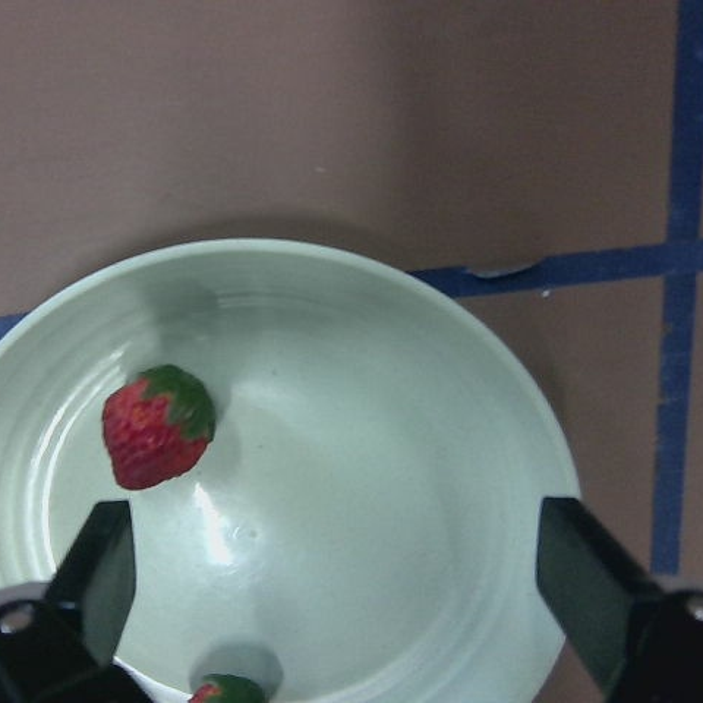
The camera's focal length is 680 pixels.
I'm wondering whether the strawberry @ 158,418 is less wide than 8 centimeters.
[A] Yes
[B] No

[A]

